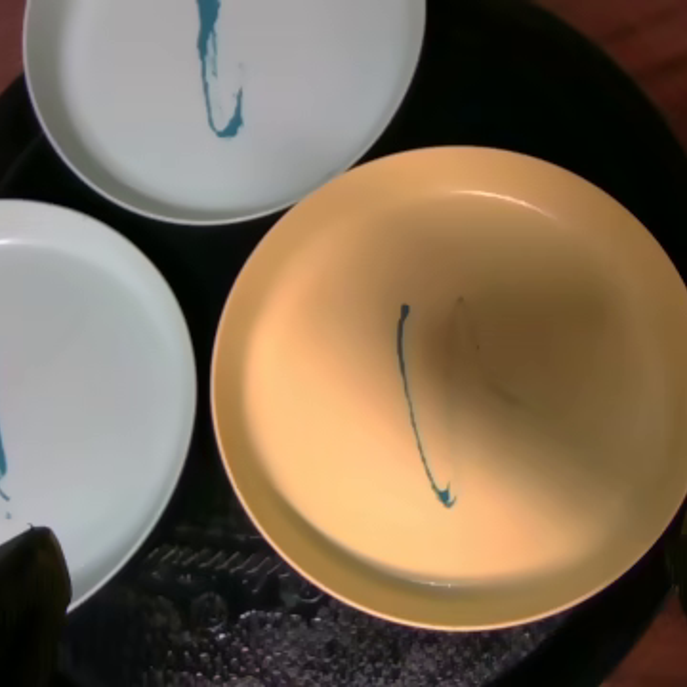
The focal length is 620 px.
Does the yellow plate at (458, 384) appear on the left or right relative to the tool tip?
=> right
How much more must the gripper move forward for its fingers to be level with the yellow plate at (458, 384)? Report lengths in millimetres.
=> 145
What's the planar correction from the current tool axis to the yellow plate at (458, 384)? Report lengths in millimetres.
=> right: 41 and down: 47
